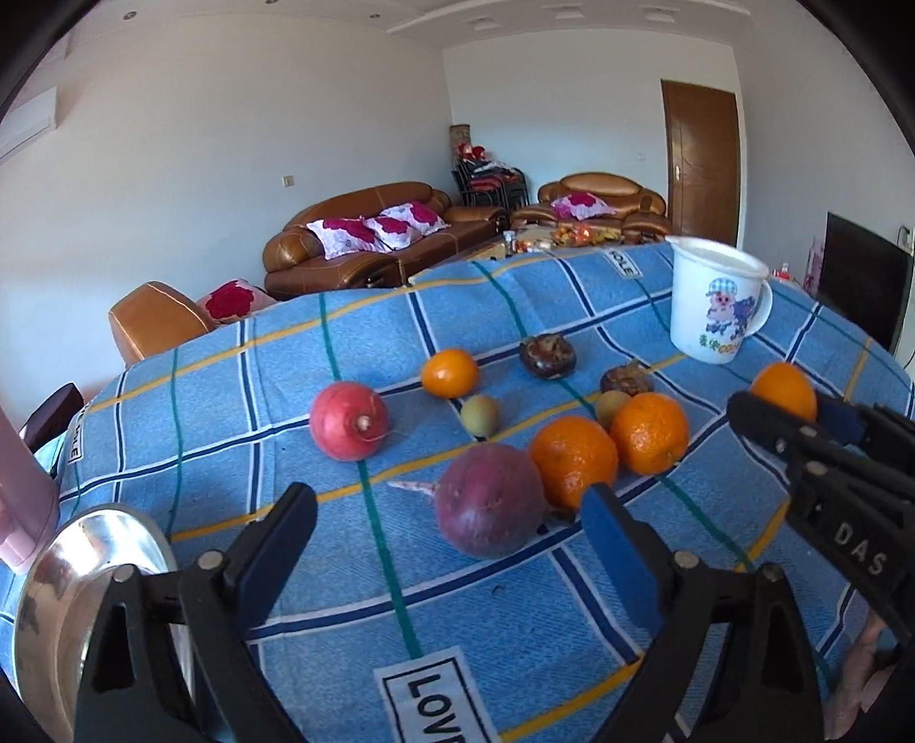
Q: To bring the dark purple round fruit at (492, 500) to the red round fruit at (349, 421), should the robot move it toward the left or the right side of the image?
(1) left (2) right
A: 1
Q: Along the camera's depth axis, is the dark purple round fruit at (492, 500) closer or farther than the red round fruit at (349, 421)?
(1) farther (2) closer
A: 2
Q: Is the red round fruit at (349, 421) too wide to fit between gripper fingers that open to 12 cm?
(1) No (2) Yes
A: 1
